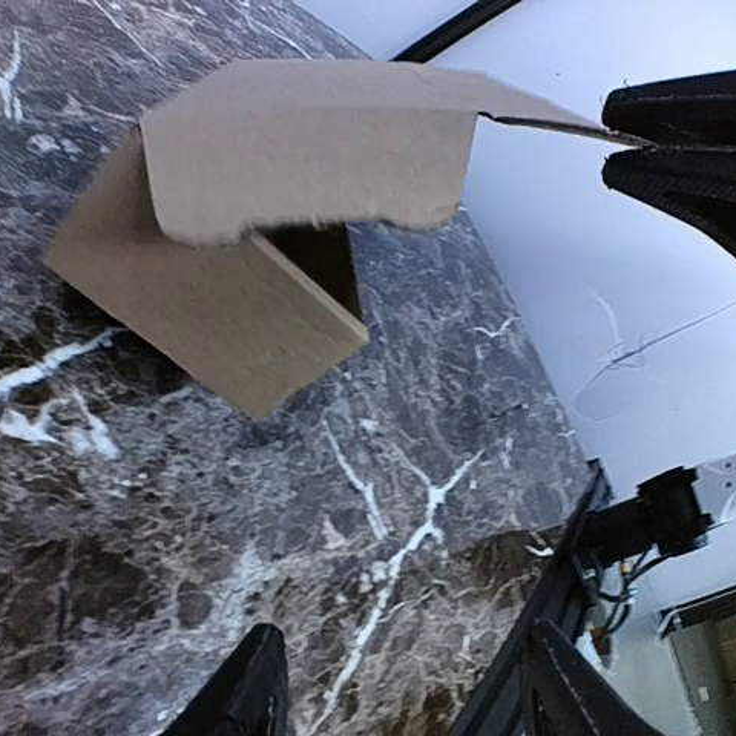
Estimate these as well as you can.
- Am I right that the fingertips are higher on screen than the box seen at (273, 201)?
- no
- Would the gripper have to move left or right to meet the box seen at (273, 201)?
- left
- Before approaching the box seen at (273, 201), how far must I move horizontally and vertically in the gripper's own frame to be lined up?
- left: 30mm / up: 76mm
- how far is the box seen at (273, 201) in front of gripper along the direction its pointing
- roughly 50mm
